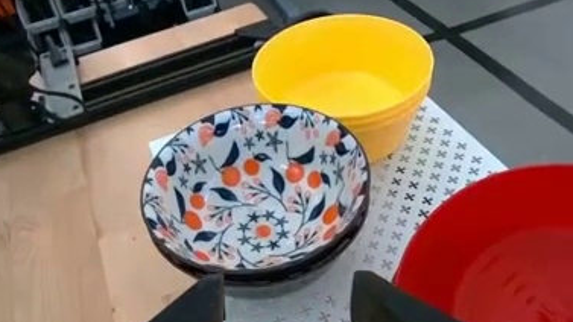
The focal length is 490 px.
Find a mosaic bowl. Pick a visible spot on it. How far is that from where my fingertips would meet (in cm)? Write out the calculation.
Where the fingertips would meet: at (284, 292), depth ~ 10.9 cm
Mosaic bowl: at (256, 183), depth ~ 31.2 cm
Forward = object depth - fingertip depth = 31.2 - 10.9 = 20.3 cm
Right of the fingertips ~ 0.2 cm
Down from the fingertips ~ -3.5 cm
Total distance = sqrt(forward**2 + right**2 + down**2) = sqrt(20.3**2 + 0.2**2 + (-3.5)**2) = 20.6 cm
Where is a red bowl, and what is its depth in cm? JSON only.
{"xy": [563, 255], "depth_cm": 22.3}
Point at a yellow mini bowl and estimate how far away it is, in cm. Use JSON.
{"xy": [344, 66], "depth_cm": 37.2}
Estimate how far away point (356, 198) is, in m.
0.246
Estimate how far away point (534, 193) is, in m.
0.225
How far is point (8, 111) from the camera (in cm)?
62.8
